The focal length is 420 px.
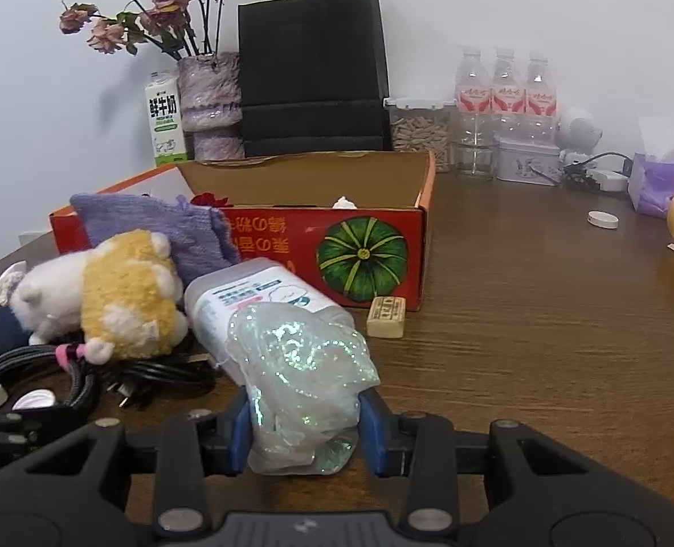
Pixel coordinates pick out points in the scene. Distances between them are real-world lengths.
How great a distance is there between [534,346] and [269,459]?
0.186m

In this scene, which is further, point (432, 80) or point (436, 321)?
point (432, 80)

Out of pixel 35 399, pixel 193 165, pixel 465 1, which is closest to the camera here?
pixel 35 399

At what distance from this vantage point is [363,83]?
64.7cm

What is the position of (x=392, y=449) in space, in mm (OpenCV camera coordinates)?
(13, 41, 93)

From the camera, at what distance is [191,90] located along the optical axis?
0.712 meters

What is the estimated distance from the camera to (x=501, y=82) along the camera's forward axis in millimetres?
659

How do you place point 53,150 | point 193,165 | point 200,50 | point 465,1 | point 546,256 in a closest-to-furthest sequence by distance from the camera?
1. point 546,256
2. point 193,165
3. point 465,1
4. point 200,50
5. point 53,150

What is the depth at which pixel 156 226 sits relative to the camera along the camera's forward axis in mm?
258

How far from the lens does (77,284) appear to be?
22.8 centimetres

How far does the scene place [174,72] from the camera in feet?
2.487

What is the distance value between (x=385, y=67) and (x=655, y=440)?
701 millimetres

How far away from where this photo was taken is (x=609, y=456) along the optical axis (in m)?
0.155

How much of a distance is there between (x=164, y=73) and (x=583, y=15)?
835 mm

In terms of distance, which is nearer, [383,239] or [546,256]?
[383,239]

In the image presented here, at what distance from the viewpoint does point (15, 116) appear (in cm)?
97.3

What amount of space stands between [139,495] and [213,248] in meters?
0.150

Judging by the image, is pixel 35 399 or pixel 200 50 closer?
pixel 35 399

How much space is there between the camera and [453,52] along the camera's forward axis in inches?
26.92

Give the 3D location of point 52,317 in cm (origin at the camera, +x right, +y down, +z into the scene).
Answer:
(-18.0, 2.6, 22.4)

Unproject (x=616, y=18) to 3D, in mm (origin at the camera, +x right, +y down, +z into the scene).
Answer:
(532, -483, 556)

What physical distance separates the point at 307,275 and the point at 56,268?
169mm

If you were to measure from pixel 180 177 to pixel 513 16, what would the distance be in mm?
639
